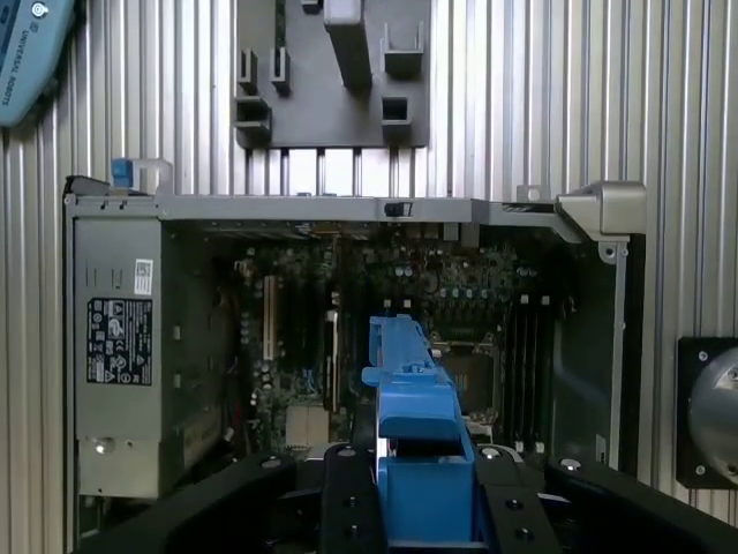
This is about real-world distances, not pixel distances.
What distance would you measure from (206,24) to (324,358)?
1.267 ft

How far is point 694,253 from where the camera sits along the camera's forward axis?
1.571ft

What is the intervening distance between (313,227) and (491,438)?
0.936 ft

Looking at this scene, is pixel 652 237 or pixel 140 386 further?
pixel 652 237

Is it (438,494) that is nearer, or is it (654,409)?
(438,494)

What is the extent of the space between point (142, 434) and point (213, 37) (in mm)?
414

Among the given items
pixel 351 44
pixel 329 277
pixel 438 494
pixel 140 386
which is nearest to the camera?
pixel 438 494

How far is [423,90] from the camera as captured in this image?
479mm

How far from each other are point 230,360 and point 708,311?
0.508 metres

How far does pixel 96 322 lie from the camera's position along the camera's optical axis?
33.7 cm

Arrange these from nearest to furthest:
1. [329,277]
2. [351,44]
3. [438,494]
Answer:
1. [438,494]
2. [351,44]
3. [329,277]

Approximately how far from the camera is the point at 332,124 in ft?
1.589

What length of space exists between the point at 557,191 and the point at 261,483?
0.468m

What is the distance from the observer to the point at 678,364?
485mm

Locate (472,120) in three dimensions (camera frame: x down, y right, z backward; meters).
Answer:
(-0.175, 0.112, -0.490)

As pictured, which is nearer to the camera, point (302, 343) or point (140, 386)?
point (140, 386)

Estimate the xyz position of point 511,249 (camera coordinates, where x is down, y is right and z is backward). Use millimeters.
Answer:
(-34, 145, -464)

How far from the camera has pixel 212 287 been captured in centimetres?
42.8

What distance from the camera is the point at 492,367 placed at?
18.43 inches

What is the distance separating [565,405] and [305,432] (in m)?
0.262

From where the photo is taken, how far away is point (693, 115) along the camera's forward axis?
47.2 centimetres

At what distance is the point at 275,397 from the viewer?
48.3 cm

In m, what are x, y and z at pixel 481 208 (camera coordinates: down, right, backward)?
(-0.053, 0.080, -0.324)
